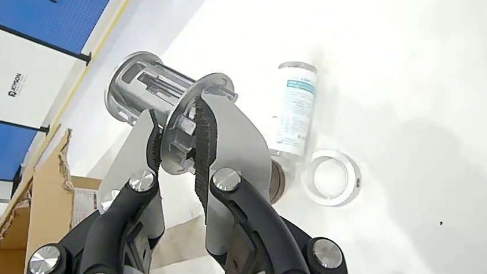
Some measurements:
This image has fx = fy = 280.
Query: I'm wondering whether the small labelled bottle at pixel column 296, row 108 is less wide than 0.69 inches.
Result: no
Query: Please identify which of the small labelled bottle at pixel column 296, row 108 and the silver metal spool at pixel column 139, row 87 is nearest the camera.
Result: The silver metal spool is nearer the lens.
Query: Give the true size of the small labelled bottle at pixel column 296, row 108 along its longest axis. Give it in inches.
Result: Roughly 4 inches.
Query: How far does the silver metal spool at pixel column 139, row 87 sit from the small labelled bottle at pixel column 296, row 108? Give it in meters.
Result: About 0.16 meters apart.
